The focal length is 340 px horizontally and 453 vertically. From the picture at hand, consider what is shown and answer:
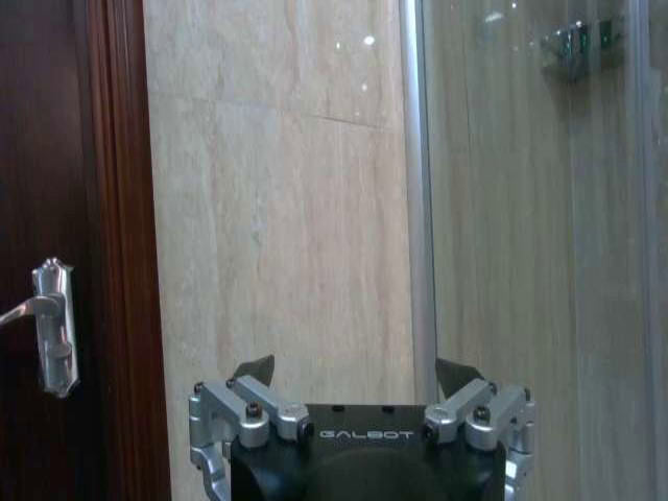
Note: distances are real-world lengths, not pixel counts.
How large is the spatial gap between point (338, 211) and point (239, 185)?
0.618 feet

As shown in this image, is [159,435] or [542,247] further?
[542,247]

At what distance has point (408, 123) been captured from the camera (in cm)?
73.9

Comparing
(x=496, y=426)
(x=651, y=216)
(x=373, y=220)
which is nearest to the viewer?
(x=496, y=426)

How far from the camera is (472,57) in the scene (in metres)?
0.65

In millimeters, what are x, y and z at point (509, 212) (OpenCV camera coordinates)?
(299, -58, 593)

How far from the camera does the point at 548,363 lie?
0.54m

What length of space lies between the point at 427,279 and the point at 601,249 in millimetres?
303

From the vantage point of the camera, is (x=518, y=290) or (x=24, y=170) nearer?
(x=24, y=170)

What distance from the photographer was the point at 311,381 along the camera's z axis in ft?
1.97

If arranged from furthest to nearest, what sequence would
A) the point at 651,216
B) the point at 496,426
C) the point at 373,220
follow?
the point at 373,220 > the point at 651,216 > the point at 496,426

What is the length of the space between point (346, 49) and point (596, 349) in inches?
22.32

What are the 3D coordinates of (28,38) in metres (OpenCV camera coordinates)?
(-0.431, -0.228, 0.470)

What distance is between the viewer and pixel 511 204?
1.933ft

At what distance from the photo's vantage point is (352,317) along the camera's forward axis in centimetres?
64.9

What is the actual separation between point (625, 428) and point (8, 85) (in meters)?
0.92

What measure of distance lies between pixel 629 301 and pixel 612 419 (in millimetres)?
129

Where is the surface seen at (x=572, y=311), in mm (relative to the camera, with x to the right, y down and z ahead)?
(357, 63, 516)

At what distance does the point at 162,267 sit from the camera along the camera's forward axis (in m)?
0.47

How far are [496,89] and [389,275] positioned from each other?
1.070ft

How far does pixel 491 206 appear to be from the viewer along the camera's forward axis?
0.62 metres

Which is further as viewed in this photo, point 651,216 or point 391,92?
point 391,92

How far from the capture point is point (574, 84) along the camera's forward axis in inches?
20.08
